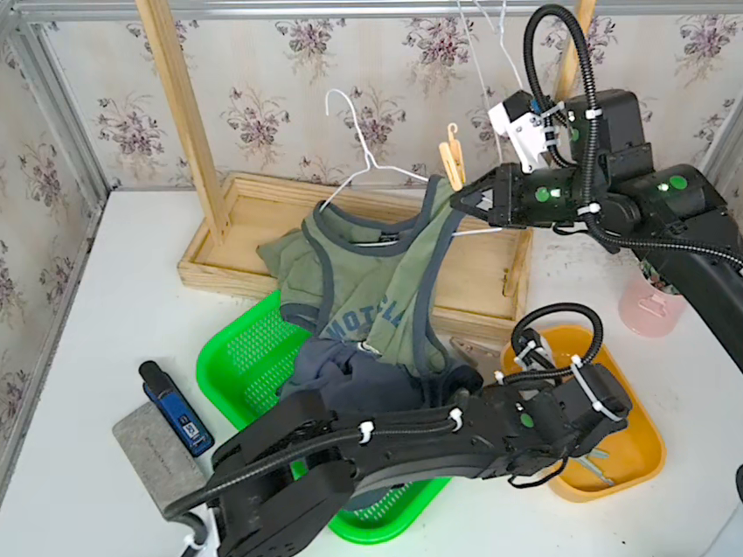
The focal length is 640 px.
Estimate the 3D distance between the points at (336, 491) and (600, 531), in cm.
53.3
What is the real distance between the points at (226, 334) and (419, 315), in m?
0.288
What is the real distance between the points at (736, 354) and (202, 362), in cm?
66.5
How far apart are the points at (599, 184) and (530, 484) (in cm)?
35.1
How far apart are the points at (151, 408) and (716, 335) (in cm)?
73.4
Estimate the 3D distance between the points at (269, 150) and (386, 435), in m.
0.799
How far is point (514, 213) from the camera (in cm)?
66.2
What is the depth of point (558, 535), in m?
0.834
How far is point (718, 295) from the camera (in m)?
0.505
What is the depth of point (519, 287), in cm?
103.1
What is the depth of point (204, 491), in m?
0.432
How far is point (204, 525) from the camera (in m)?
0.524
